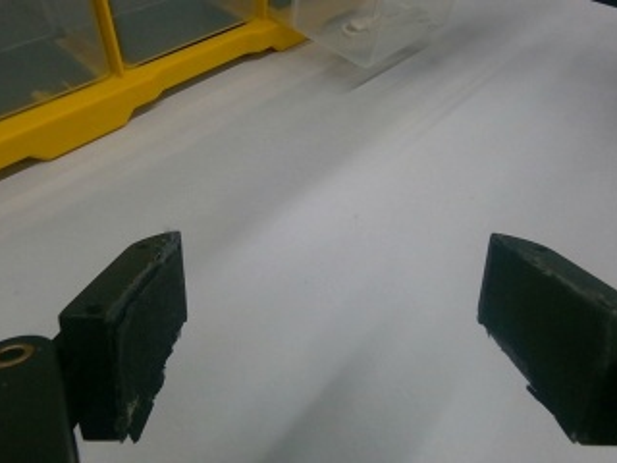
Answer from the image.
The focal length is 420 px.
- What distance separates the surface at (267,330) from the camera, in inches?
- The depth is 7.2 inches.
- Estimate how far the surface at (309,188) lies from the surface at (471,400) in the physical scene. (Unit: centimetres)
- I get 13.4 centimetres.
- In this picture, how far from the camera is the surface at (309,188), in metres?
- Depth: 0.241 metres.
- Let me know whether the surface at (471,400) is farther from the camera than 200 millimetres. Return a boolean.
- False
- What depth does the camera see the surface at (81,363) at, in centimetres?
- I'd estimate 6.5 centimetres.
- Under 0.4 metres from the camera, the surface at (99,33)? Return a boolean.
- True
